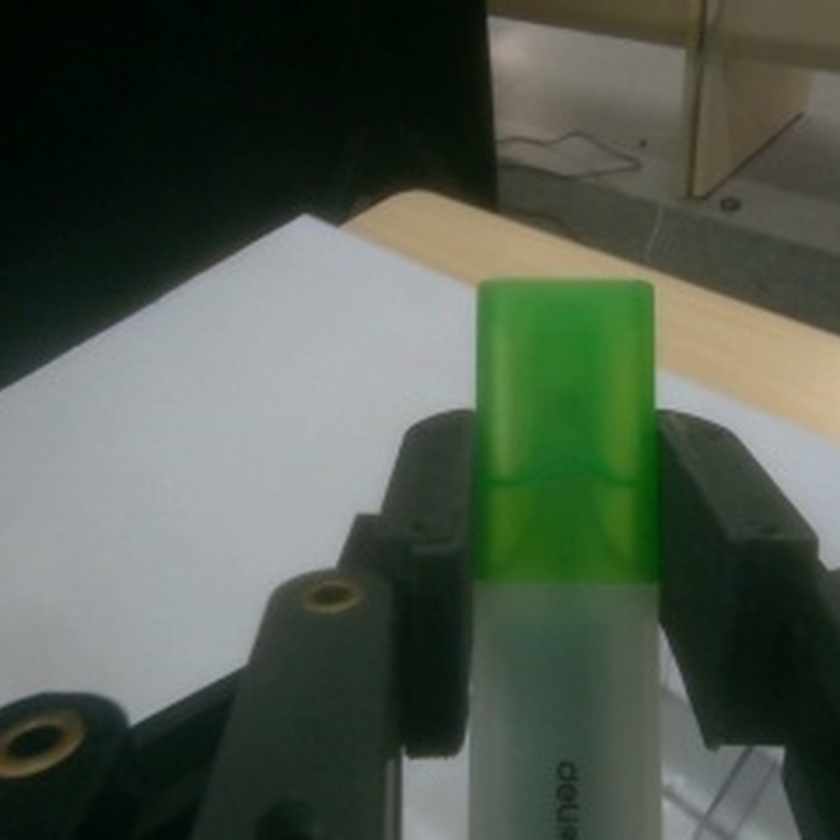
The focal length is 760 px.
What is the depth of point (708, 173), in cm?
180.9
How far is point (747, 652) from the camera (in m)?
0.071
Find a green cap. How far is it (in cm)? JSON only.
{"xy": [565, 358], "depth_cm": 8.2}
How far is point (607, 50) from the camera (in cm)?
253.6
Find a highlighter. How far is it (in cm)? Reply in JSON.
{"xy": [565, 761], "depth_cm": 7.9}
